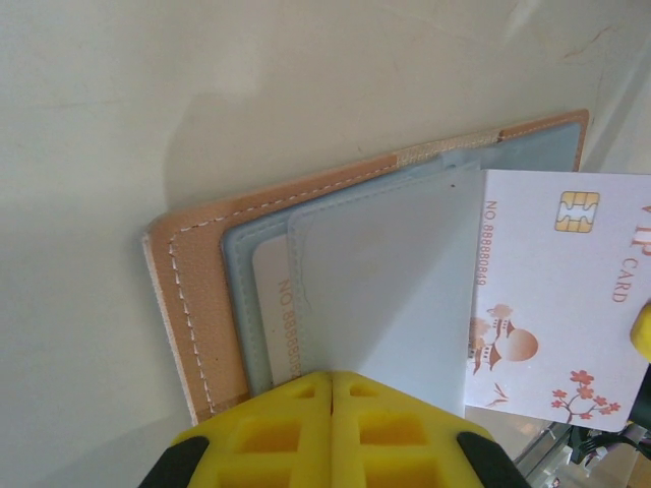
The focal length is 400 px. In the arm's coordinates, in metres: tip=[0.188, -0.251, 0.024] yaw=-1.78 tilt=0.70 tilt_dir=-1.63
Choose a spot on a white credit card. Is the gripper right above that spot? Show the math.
White credit card: pixel (554, 295)
Spot straight below the gripper: (307, 371)
Offset right in the picture ~ 0.069 m
Offset up in the picture ~ 0.008 m
Picture right, in the arm's axes = (cos(yaw), sin(yaw)) = (cos(-1.78), sin(-1.78)) = (-0.208, -0.978)
Picture up, in the arm's axes = (-sin(yaw), cos(yaw)) = (0.978, -0.208)
Move = offset right * picture right + offset up * picture up = 0.069 * (-0.208, -0.978) + 0.008 * (0.978, -0.208) = (-0.007, -0.069) m
Target = tip + move = (0.188, -0.251) + (-0.007, -0.069) = (0.181, -0.320) m
Distance to move = sqrt((-0.007)**2 + (-0.069)**2) = 0.069 m
Lined up (within 0.02 m)? 0.069 >= 0.02, so no
